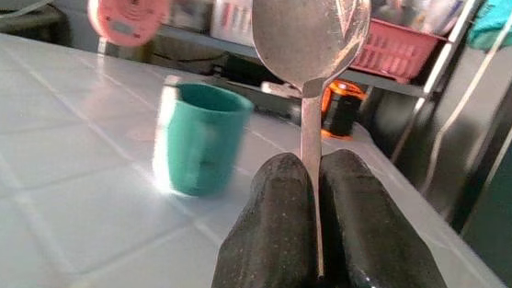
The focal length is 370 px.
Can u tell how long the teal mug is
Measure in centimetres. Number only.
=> 11.5
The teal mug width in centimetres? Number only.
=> 7.8
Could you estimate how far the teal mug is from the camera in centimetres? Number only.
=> 32.3
